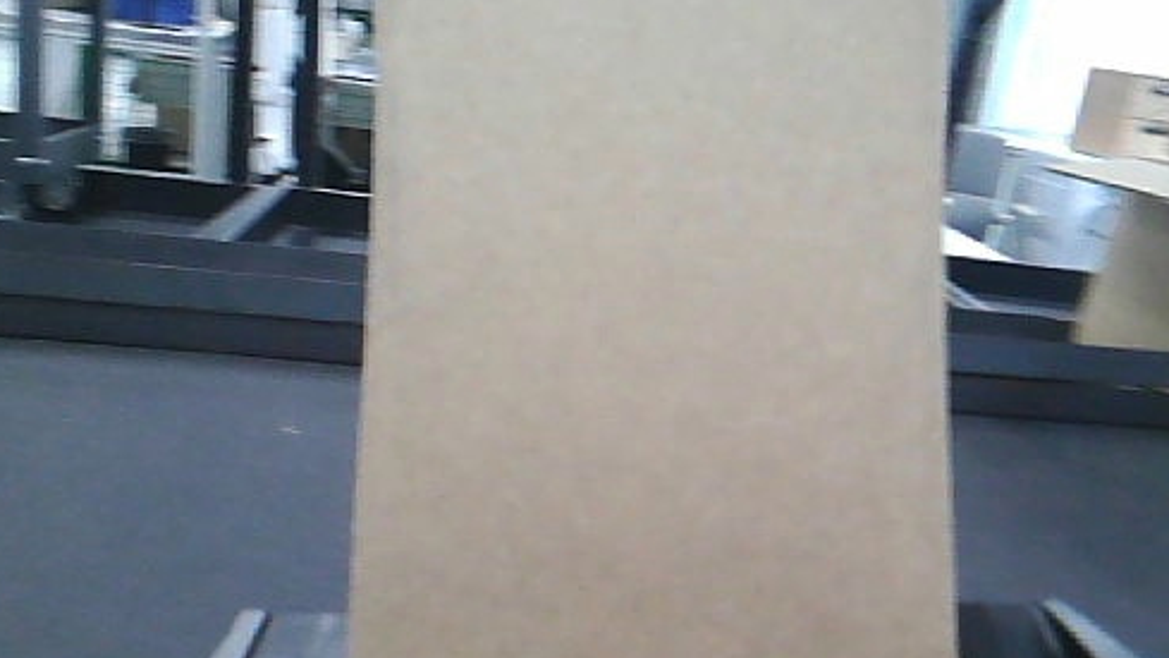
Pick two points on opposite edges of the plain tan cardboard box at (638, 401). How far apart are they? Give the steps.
Actual span ≈ 4.7 cm
Edge pixels: (362, 401), (945, 401)
Span in the image = 945 − 362 = 583 px
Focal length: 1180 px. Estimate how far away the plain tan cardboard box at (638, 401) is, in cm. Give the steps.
Distance = focal length × actual span ÷ span in the image = 1180 × 4.7 ÷ 583 = 9.5 cm
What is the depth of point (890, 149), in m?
0.097
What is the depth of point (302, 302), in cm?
101.5
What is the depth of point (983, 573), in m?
0.812
